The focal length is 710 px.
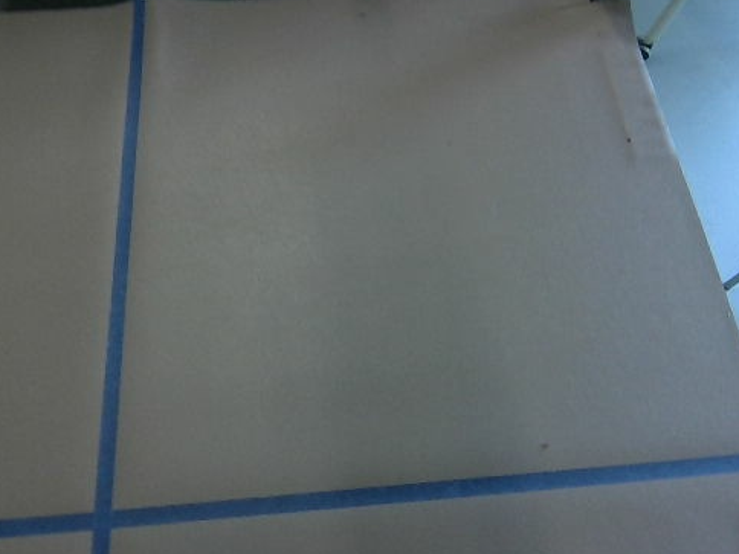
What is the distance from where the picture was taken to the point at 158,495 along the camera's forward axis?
40.6 centimetres

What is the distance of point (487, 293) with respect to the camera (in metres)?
0.470

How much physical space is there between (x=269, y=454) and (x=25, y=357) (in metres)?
0.167

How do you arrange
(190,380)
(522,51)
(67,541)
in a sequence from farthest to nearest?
(522,51) > (190,380) > (67,541)

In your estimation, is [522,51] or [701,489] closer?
[701,489]

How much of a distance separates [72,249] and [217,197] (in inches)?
4.07

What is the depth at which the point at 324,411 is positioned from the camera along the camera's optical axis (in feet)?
1.416

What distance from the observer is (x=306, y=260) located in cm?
47.7

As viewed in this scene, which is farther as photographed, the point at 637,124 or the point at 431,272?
the point at 637,124

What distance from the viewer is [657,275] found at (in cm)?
48.0

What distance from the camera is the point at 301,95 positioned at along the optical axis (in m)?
0.539

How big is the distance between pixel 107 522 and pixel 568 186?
372 millimetres

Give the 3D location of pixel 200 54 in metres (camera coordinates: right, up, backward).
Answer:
(-0.134, 0.177, -0.554)

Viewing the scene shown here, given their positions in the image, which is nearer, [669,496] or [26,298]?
[669,496]

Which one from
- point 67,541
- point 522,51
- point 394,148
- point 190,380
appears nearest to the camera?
point 67,541

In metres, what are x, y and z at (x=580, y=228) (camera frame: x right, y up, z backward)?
(0.147, 0.034, -0.494)

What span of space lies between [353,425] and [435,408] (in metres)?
0.052

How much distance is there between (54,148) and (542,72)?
376 mm

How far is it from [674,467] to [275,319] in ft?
0.848

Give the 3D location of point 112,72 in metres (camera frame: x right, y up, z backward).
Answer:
(-0.200, 0.159, -0.544)

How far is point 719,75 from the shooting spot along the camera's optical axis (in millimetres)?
1690

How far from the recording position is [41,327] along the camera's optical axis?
44.9 centimetres

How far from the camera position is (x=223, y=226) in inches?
19.15
